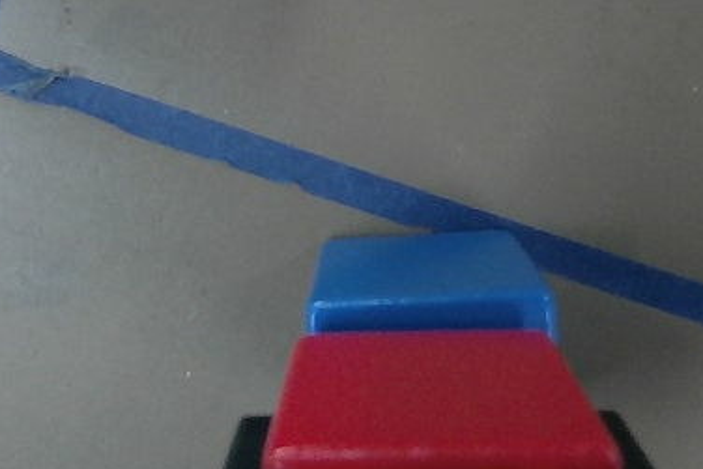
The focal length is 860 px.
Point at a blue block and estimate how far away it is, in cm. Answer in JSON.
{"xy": [425, 284], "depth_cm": 17.8}
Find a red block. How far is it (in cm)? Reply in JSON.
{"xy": [445, 449], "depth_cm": 11.9}
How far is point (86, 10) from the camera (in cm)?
21.0
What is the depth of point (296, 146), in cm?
21.5
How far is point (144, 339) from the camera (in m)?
0.22
